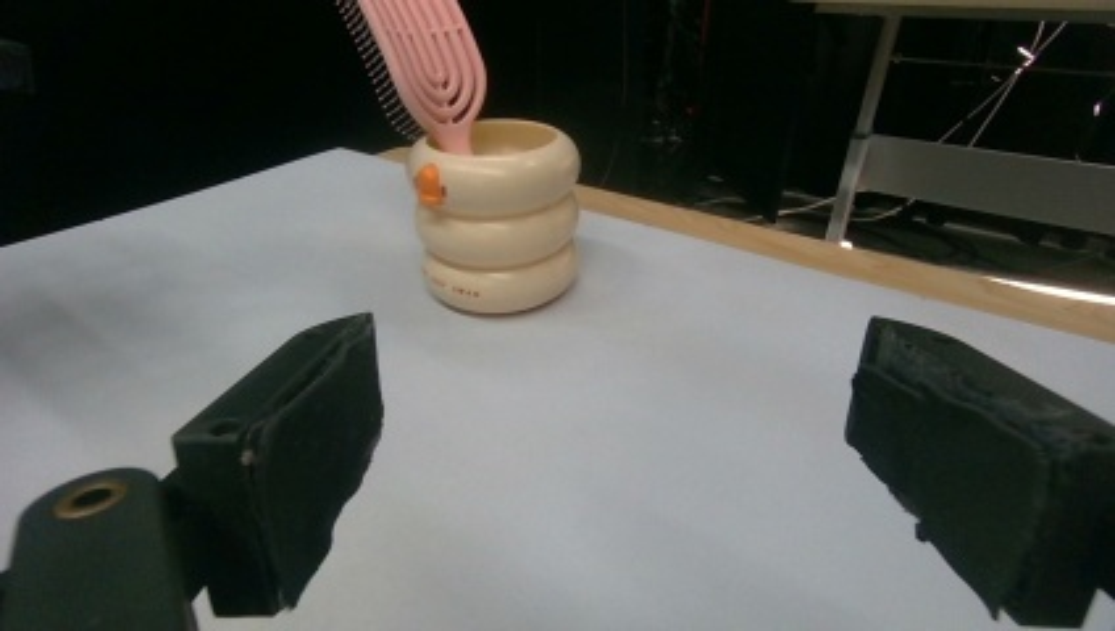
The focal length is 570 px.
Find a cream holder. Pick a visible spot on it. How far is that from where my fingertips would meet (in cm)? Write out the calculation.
Where the fingertips would meet: pixel (601, 348), depth ≈ 11.2 cm
Cream holder: pixel (498, 211), depth ≈ 31.3 cm
Ahead = object depth − fingertip depth = 31.3 − 11.2 = 20.1 cm
Right of the fingertips ≈ -4.1 cm
Down from the fingertips ≈ -6.3 cm
Straight-line distance = √(ahead² + right² + down²) = √(20.1² + (-4.1)² + (-6.3)²) = 21.5 cm
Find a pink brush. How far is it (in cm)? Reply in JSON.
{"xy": [419, 40], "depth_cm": 32.2}
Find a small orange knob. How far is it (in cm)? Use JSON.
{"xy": [427, 177], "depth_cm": 30.7}
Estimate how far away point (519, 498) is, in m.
0.237
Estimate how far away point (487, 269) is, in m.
0.334
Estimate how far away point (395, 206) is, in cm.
51.1
